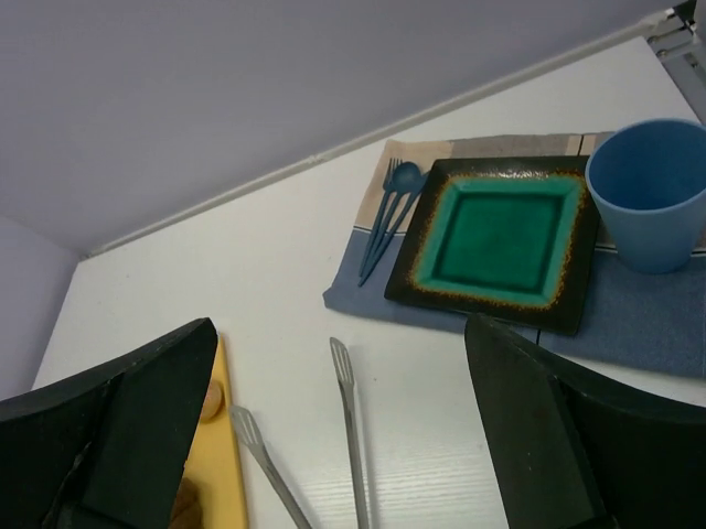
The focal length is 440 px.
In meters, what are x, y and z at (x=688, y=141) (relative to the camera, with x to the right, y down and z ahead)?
(0.258, -0.098, 0.333)

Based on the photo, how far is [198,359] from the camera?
133mm

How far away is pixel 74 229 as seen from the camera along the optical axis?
35.77 inches

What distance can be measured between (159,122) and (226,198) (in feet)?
0.561

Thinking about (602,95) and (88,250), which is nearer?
(602,95)

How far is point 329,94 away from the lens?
64.3 cm

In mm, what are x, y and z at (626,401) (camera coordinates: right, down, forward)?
(47, 23, 75)

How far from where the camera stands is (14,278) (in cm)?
85.0

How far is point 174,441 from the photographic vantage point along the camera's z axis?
11.6 centimetres

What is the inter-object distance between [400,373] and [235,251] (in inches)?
14.35

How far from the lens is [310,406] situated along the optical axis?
50.6 centimetres

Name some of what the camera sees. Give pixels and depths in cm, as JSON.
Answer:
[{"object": "blue cup", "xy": [651, 192], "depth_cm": 38.4}]

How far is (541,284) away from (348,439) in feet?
0.841

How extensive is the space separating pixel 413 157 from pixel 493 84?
162 millimetres

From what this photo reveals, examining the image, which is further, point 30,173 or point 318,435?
point 30,173

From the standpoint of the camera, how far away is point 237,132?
70.2 centimetres

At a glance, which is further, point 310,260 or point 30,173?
point 30,173

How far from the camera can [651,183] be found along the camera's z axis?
14.86 inches
